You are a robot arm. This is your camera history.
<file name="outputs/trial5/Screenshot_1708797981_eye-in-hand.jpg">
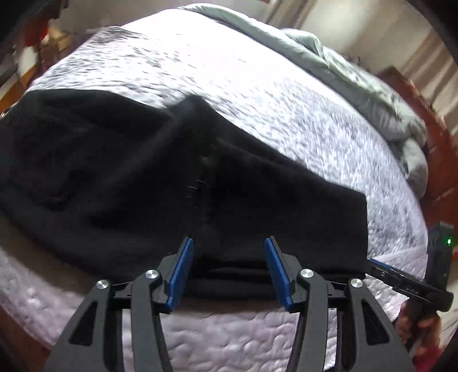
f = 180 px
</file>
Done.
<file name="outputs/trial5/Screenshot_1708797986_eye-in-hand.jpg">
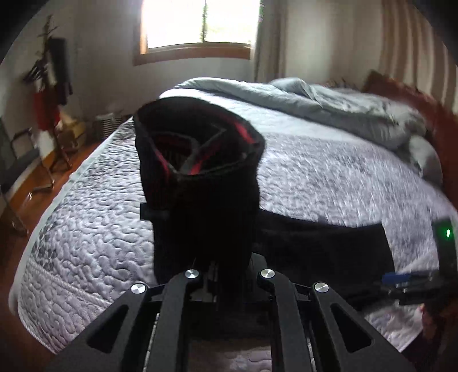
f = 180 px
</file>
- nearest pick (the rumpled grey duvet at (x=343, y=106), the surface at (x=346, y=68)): rumpled grey duvet at (x=343, y=106)
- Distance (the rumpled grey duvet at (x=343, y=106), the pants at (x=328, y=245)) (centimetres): 98.2
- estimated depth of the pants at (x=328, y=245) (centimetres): 26.2
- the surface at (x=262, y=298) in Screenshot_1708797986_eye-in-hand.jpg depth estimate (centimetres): 6.9
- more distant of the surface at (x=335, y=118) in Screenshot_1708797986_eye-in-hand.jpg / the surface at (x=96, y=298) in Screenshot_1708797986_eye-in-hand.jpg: surface at (x=335, y=118) in Screenshot_1708797986_eye-in-hand.jpg
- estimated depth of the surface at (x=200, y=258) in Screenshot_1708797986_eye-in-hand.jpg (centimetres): 9.6
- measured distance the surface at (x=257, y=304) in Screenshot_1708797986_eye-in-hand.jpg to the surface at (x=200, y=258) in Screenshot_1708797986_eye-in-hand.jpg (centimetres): 4.4
